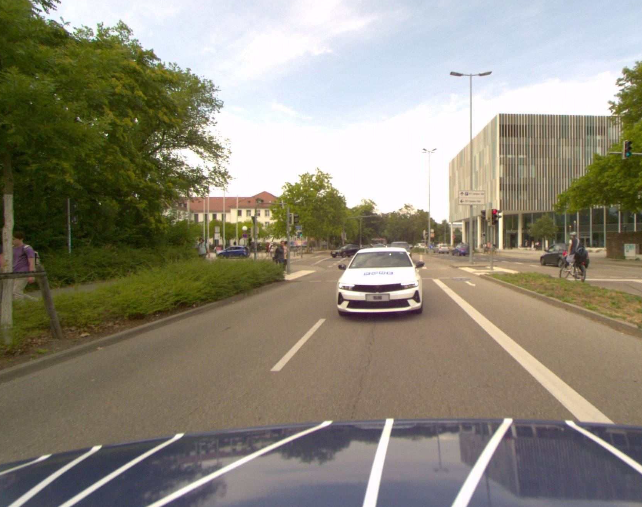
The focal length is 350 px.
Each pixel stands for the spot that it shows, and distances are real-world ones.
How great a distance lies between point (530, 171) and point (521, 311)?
7121 centimetres

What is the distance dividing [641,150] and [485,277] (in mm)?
15561

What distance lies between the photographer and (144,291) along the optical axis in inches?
340

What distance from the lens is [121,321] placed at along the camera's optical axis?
7.44 metres

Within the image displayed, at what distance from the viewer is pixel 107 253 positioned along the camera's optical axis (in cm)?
1599

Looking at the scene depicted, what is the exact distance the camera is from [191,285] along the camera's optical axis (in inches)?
372

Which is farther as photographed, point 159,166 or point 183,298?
point 159,166

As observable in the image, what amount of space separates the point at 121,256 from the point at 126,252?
3.89 ft

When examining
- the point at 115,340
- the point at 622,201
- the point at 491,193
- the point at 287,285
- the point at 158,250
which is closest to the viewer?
the point at 115,340

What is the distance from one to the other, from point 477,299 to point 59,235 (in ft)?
49.7

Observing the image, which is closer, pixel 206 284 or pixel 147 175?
pixel 206 284

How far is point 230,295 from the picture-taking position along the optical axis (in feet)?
34.6

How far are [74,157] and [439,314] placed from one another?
6.98 meters

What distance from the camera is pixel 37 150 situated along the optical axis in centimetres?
541

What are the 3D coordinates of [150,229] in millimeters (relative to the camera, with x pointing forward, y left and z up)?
(18603, 7747, 1177)

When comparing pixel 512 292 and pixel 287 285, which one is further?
pixel 287 285

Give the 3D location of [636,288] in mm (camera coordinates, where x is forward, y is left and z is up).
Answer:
(10043, -10718, -1213)

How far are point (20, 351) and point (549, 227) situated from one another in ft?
194

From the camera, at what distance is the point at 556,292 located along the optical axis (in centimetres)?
898

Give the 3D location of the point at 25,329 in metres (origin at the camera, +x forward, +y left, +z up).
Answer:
(6.28, 4.27, -1.13)

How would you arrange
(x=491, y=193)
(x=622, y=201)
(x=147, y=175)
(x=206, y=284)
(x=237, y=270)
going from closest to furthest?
(x=206, y=284), (x=237, y=270), (x=147, y=175), (x=622, y=201), (x=491, y=193)

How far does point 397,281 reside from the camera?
23.8ft

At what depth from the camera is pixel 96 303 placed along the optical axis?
7573 mm
